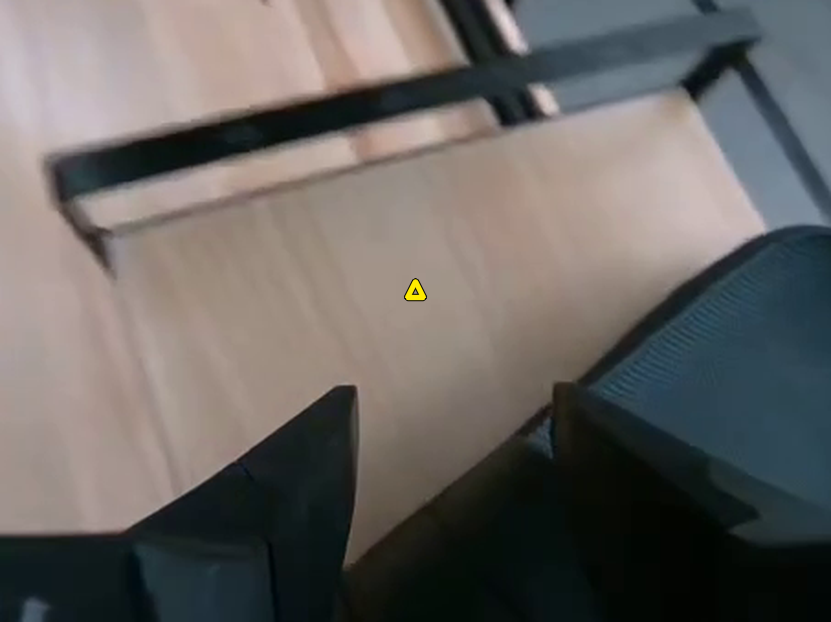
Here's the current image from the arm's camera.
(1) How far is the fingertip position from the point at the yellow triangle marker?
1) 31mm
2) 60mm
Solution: 2)
